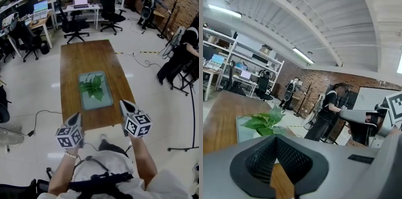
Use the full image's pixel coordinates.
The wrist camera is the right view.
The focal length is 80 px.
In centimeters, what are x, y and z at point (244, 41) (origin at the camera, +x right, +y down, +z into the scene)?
(-356.5, -388.9, 363.6)

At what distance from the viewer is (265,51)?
2428 millimetres

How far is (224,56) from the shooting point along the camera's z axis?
1570 millimetres

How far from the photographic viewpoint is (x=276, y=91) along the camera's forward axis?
6.036 m

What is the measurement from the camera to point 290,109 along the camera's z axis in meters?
4.356

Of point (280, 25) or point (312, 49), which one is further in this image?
point (312, 49)

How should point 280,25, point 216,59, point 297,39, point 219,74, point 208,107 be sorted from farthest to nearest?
point 297,39 > point 280,25 > point 219,74 > point 216,59 > point 208,107

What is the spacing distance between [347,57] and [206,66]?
14.499ft

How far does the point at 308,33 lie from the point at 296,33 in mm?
419

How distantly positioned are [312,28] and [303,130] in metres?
3.055

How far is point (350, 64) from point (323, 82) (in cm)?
137.8

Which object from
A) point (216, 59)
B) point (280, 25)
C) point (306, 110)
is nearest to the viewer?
point (216, 59)

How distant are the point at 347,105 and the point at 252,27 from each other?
4.412 meters

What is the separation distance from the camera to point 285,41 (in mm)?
2963

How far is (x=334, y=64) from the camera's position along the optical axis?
3.610 m

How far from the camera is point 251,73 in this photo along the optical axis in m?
2.235

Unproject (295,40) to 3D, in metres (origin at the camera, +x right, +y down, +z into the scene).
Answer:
(-0.141, -2.362, 2.833)

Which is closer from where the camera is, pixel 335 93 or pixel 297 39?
pixel 335 93

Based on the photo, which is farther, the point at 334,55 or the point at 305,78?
the point at 305,78

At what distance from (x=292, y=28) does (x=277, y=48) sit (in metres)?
1.339

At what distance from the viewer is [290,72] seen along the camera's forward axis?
18.385 ft

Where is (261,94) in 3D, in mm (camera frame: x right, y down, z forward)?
(-1323, -156, 2397)

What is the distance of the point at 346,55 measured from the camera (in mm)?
2691
